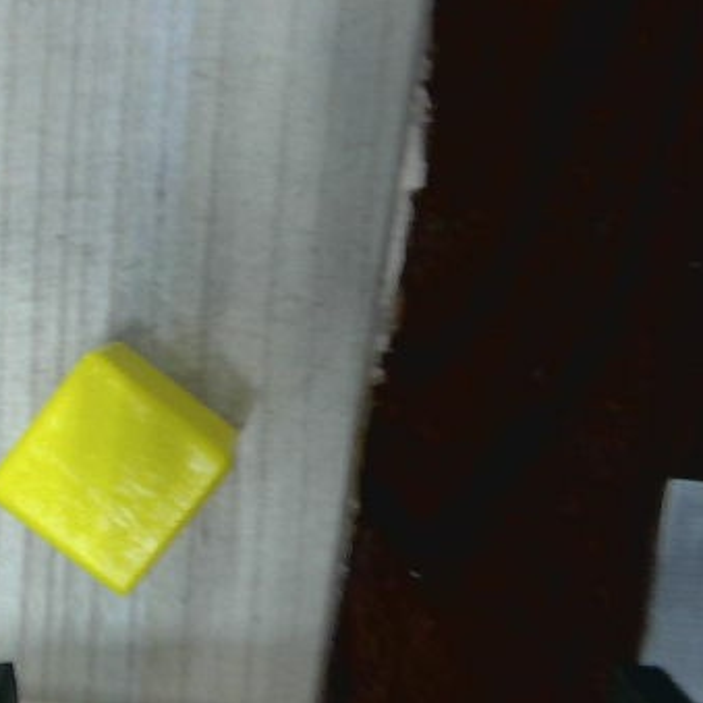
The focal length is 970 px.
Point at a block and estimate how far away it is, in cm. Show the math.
Pixel: (117, 463)
Opposite edges: (54, 545), (177, 385)
Size in the image = √((177 - 54)² + (545 - 385)²) = 202 px
Real size ≈ 5.7 cm
Distance = focal length × real size / size in the image = 970 × 5.7 / 202 = 27.4 cm
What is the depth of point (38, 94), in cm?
29.4
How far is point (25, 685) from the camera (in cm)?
31.7
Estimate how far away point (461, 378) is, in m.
0.214
